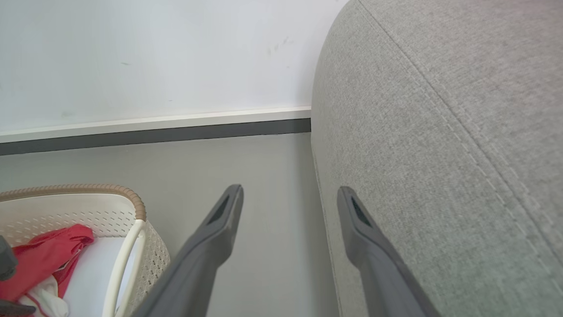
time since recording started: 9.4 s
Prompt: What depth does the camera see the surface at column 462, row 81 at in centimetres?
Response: 12.2

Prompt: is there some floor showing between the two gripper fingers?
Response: yes, you can see bare floor between them.

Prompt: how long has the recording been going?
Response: it's been going for 9.4 seconds.

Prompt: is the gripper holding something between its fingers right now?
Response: no, there's nothing between the fingers.

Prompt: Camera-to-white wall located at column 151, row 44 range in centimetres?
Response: 44.3

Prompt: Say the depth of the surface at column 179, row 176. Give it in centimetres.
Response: 51.2

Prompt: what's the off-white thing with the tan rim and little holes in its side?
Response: a laundry-style basket

